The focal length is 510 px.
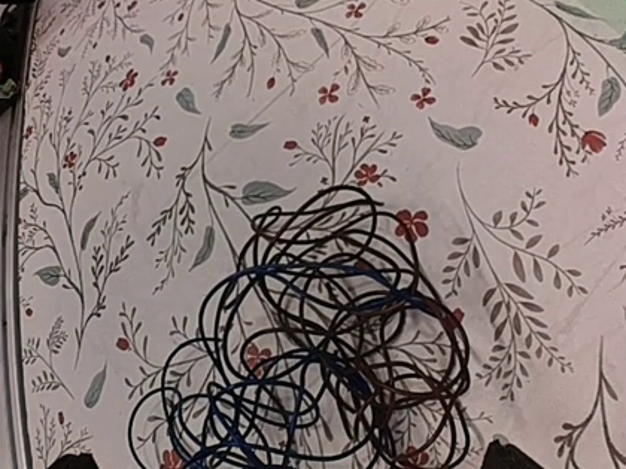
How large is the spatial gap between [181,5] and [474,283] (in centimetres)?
31.2

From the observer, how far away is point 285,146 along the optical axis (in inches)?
10.79

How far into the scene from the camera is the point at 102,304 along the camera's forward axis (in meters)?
0.292

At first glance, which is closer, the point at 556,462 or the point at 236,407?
the point at 556,462

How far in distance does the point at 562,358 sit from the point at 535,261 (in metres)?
0.042

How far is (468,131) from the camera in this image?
232mm

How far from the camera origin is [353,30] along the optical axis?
0.284 metres

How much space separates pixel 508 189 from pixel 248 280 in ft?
0.439

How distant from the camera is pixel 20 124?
42.0cm

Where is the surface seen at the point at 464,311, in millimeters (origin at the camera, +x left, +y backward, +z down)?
(-64, -206, 32)

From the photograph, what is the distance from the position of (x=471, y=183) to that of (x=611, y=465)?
0.136m

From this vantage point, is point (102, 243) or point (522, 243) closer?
point (522, 243)

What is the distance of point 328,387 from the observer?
8.56 inches

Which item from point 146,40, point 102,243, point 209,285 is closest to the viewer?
point 209,285

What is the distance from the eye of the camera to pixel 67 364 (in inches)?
11.37

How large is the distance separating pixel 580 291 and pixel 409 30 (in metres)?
0.168

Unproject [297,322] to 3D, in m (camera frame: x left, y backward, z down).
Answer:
(0.007, -0.236, 0.041)

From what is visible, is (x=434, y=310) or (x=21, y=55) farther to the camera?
(x=21, y=55)

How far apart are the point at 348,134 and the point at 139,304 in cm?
15.1

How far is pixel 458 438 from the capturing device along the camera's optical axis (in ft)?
0.620

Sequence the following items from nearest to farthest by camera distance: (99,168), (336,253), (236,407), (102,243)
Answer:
(236,407) < (336,253) < (102,243) < (99,168)

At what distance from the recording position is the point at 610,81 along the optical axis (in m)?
0.209

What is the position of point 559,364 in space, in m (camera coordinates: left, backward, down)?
(-0.098, -0.182, 0.051)
